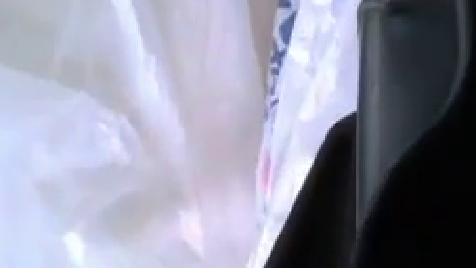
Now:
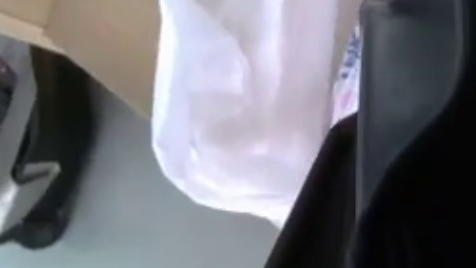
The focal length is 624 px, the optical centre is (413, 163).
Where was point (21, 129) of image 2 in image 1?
hidden
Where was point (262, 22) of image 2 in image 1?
[129, 49]
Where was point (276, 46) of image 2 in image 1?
[165, 79]
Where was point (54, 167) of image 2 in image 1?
hidden
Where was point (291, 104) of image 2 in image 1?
[216, 151]
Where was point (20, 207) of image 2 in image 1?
hidden
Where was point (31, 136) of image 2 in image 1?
hidden
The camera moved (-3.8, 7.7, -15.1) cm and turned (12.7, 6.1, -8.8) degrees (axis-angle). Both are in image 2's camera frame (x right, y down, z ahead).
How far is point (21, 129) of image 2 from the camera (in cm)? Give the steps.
In image 1: hidden, so can't triangulate
Estimated depth ≈ 156.6 cm
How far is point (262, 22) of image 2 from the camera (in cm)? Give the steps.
In image 1: (129, 49)
Lens distortion: small
With the camera's turn undone = (129, 49) rotated by (-12.7, -6.1, 8.8) degrees = (64, 137)
Shift in x = 64 - 262 = -198 px
Pixels from centre = 64 - 413 = -349 px
Depth = (focal length · move right - pixels from centre · move ahead) / shift = (624 · (-3.8) - (-349) · (-15.1)) / (-198) = (-2371.2 - 5269.9) / (-198) = -7641.1 / (-198) = 38.6 cm
